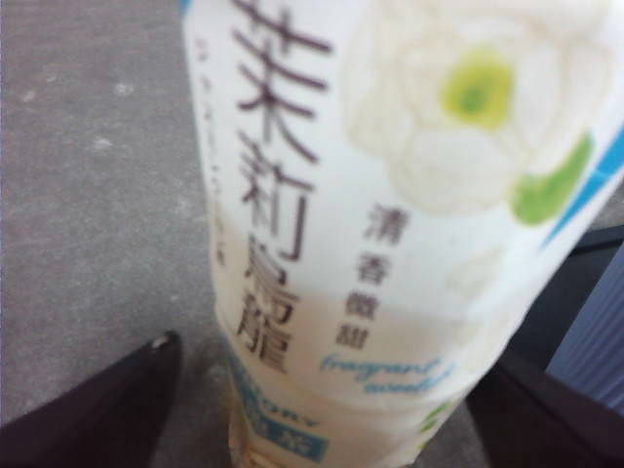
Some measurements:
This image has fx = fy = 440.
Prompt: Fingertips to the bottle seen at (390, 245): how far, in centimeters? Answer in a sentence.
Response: From the fingertips, the distance to the bottle seen at (390, 245) comes to 7.7 cm.

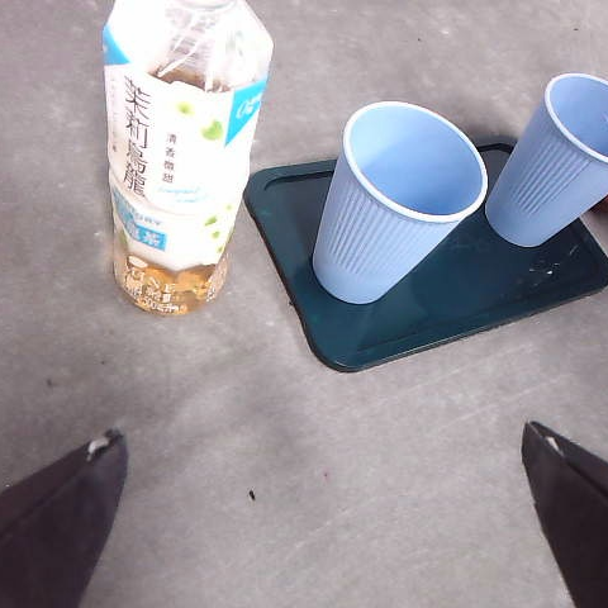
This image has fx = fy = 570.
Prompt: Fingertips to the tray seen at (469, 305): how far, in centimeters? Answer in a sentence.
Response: From the fingertips, the distance to the tray seen at (469, 305) comes to 30.5 cm.

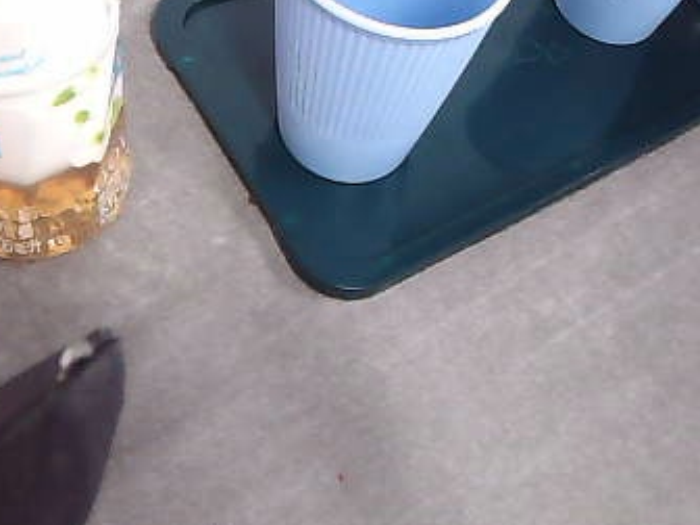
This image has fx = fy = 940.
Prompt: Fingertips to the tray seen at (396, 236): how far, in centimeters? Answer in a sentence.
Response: From the fingertips, the distance to the tray seen at (396, 236) comes to 25.3 cm.

